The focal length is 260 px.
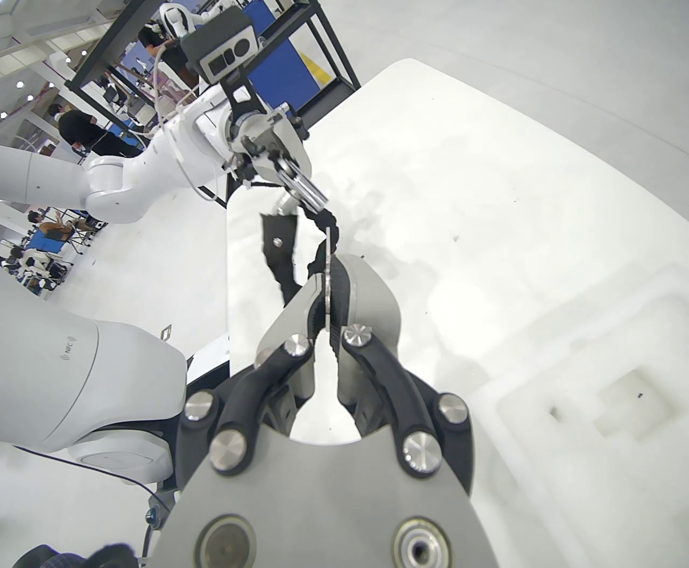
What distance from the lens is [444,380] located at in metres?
0.256

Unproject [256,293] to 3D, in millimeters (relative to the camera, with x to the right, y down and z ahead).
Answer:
(-150, 40, 487)

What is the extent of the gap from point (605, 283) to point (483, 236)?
124mm

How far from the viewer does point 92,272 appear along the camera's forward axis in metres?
3.847

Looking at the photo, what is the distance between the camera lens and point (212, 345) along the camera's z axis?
903 mm

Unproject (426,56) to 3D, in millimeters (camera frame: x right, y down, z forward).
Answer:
(633, -1489, 1652)

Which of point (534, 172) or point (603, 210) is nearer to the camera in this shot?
point (603, 210)

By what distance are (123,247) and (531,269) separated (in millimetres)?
4629

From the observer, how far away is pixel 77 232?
192.74 inches

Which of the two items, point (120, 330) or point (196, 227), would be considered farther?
point (196, 227)

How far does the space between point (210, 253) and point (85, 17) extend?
5.823m

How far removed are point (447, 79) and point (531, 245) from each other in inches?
15.37

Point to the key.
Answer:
(326, 268)

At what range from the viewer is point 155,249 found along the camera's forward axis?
2843 mm

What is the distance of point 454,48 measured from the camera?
1533 mm

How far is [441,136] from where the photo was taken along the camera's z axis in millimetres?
408

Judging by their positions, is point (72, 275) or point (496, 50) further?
point (72, 275)

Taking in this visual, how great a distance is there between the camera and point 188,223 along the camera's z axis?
104.13 inches
